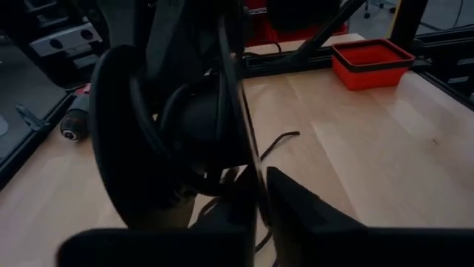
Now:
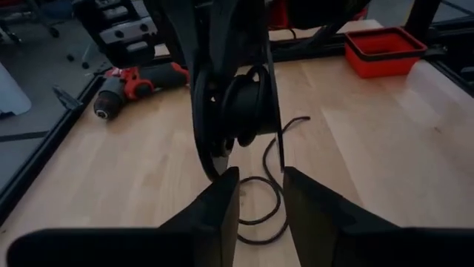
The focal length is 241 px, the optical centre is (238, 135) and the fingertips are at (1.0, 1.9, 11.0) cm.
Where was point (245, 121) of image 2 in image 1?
[205, 142]
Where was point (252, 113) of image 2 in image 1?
[213, 130]
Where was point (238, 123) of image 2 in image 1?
[193, 144]
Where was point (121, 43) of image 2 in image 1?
[66, 57]
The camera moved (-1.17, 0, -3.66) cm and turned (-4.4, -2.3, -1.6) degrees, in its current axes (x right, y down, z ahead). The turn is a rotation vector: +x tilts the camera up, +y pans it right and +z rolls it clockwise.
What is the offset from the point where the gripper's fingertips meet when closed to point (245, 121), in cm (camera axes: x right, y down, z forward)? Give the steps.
Same point in image 1: (205, 142)
Lens distortion: small
Without the rotation = (205, 142) rotated by (4.4, 2.3, 1.6) degrees = (215, 123)
Parallax in x = 215 - 245 = -30 px
Pixels from centre = 215 - 238 = -23 px
Depth = (focal length · move right - pixels from centre · move ahead) / parallax = (241 · (-1.17) - (-23) · (-3.66)) / (-30) = (-281.97 - 84.18) / (-30) = -366.15 / (-30) = 12.2 cm
Right of the camera = (x - centre x) · depth / focal length = (245 - 238) · 12.2 / 241 = 0.4 cm
Down from the camera = (y - centre y) · depth / focal length = (121 - 135) · 12.2 / 241 = -0.7 cm
Offset = (right, down, depth) - fingertips = (0.4, -0.7, 12.2) - (1.0, 1.9, 11.0) = (-0.6, -2.6, 1.2) cm
Would the fingertips close on that exact spot? no
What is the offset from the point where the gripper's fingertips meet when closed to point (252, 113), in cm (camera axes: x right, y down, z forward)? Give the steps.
Same point in image 1: (213, 130)
Lens distortion: small
Without the rotation = (213, 130) rotated by (4.4, 2.3, 1.6) degrees = (223, 111)
Parallax in x = 223 - 252 = -29 px
Pixels from centre = 223 - 238 = -15 px
Depth = (focal length · move right - pixels from centre · move ahead) / parallax = (241 · (-1.17) - (-15) · (-3.66)) / (-29) = (-281.97 - 54.9) / (-29) = -336.87 / (-29) = 11.6 cm
Right of the camera = (x - centre x) · depth / focal length = (252 - 238) · 11.6 / 241 = 0.7 cm
Down from the camera = (y - centre y) · depth / focal length = (113 - 135) · 11.6 / 241 = -1.1 cm
Offset = (right, down, depth) - fingertips = (0.7, -1.1, 11.6) - (1.0, 1.9, 11.0) = (-0.3, -3.0, 0.6) cm
Would the fingertips close on that exact spot? no
